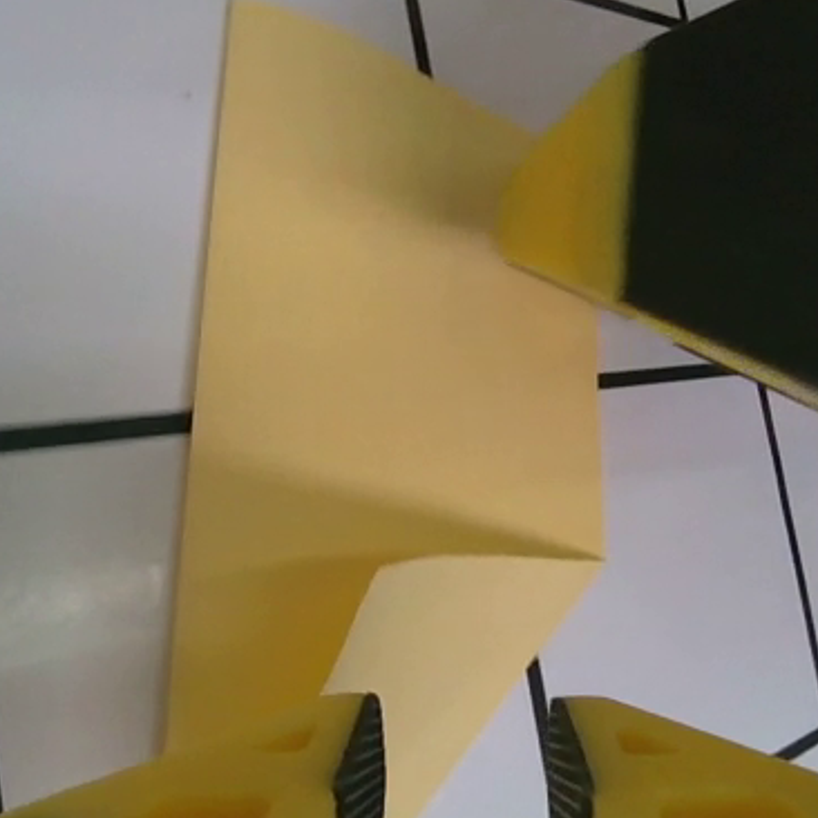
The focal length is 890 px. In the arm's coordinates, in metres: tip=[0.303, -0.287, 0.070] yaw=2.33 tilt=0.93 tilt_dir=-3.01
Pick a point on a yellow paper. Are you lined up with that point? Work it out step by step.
Yellow paper: pixel (392, 541)
Spot straight below the gripper: (226, 703)
Gap right in the image ≈ 0.030 m
Gap up in the image ≈ 0.028 m
Image right, in the arm's axes = (cos(yaw), sin(yaw)) = (cos(2.33), sin(2.33)) = (-0.688, 0.725)
Image up, in the arm's axes = (-sin(yaw), cos(yaw)) = (-0.725, -0.688)
Move = gap right × image right + gap up × image up = 0.030 × (-0.688, 0.725) + 0.028 × (-0.725, -0.688) = (-0.041, 0.002) m
Target = tip + move = (0.303, -0.287) + (-0.041, 0.002) = (0.262, -0.285) m
Distance to move = √((-0.041)² + 0.002²) = 0.041 m
Lined up (within 0.02 m)? 0.041 ≥ 0.02, so no
